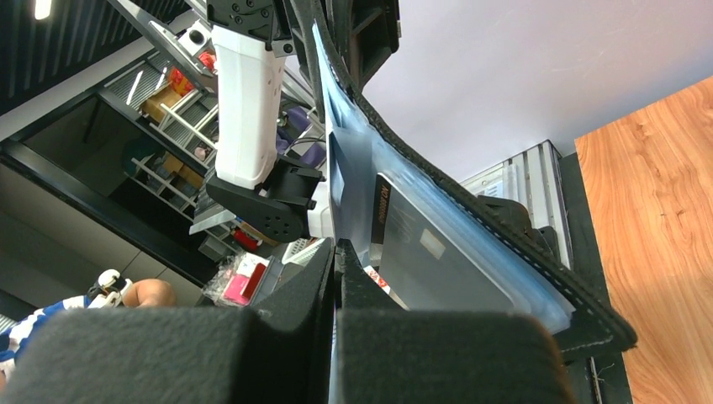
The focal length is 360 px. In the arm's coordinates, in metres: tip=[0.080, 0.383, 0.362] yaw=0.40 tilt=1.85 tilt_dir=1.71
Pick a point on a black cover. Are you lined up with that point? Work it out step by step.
Black cover: pixel (600, 334)
Where the gripper would land if it went straight down: below the picture
Gap right in the picture ≈ 0.061 m
Gap up in the picture ≈ -0.064 m (as if seen from straight overhead; perspective puts the point's pixel above the landing spot)
Picture right, in the arm's axes = (cos(yaw), sin(yaw)) = (cos(0.40), sin(0.40)) = (0.921, 0.389)
Picture up, in the arm's axes = (-sin(yaw), cos(yaw)) = (-0.389, 0.921)
Move = gap right · picture right + gap up · picture up = 0.061 · (0.921, 0.389) + (-0.064) · (-0.389, 0.921) = (0.081, -0.035) m
Goal = tip + move = (0.080, 0.383) + (0.081, -0.035) = (0.161, 0.348) m
Length of the move = √(0.081² + (-0.035)²) = 0.088 m
Lined up (within 0.02 m)? 0.088 ≥ 0.02, so no
